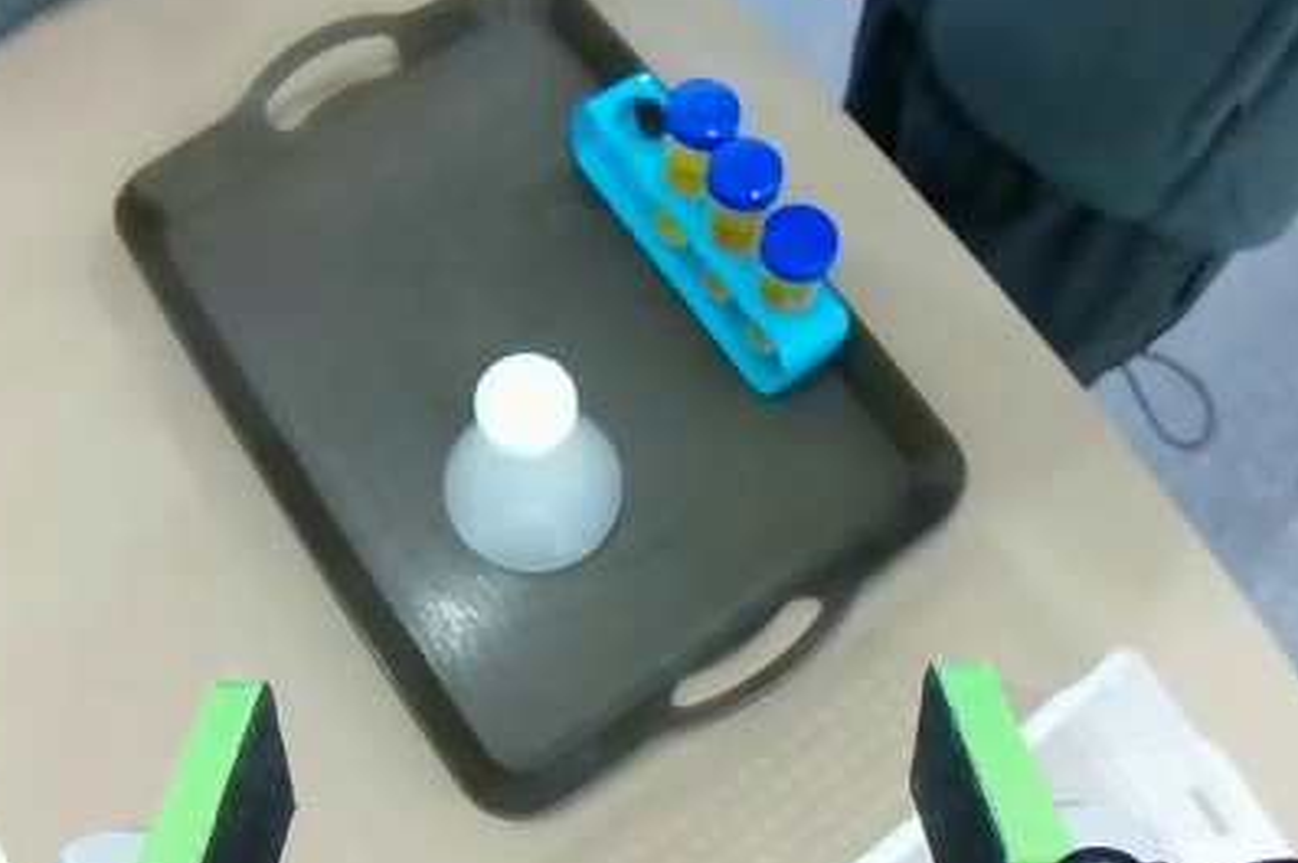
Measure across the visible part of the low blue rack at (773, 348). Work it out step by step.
Actual size ~ 17.4 cm
Opposite edges: (598, 96), (816, 369)
Size in the image = sqrt((816 - 598)**2 + (369 - 96)**2) = 349 px
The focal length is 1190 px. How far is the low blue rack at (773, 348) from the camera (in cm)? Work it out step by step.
Depth = focal length * actual size / size in the image = 1190 * 17.4 / 349 = 59.3 cm
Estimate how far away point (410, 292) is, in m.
0.607
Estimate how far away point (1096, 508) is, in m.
0.578
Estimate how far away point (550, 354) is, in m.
0.596
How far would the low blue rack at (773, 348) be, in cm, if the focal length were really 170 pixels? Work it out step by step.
Depth = focal length * actual size / size in the image = 170 * 17.4 / 349 = 8.5 cm
